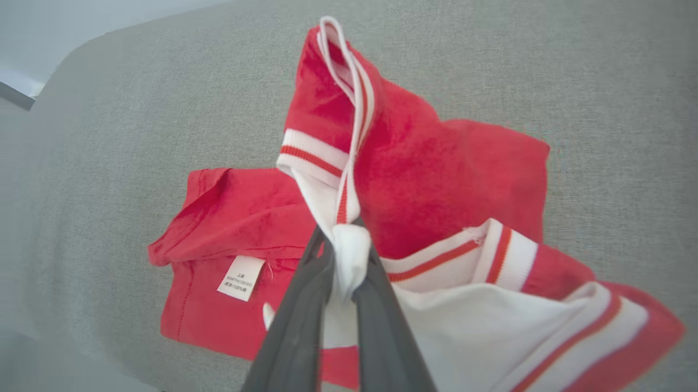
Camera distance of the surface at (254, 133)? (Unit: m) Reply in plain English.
The surface at (254, 133) appears at a camera distance of 0.254 metres.

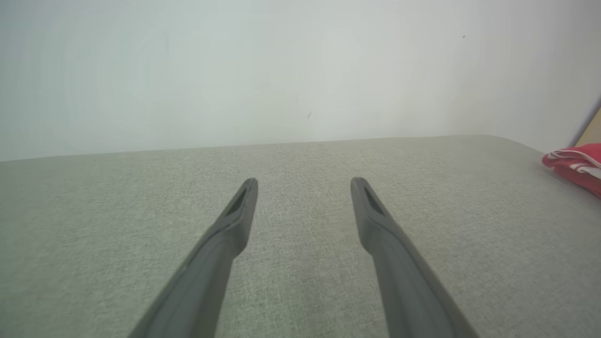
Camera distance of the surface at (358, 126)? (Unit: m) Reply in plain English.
The surface at (358, 126) appears at a camera distance of 0.579 metres.

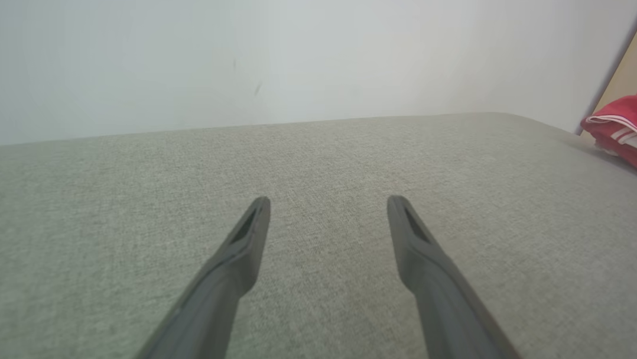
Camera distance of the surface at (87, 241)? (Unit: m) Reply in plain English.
The surface at (87, 241) appears at a camera distance of 0.121 metres.

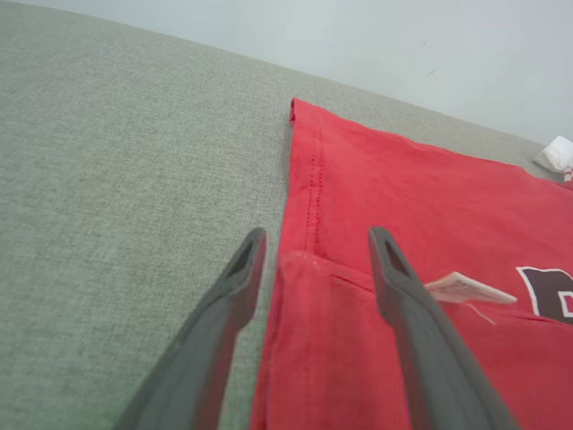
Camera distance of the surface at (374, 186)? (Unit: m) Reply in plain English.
The surface at (374, 186) appears at a camera distance of 0.184 metres.

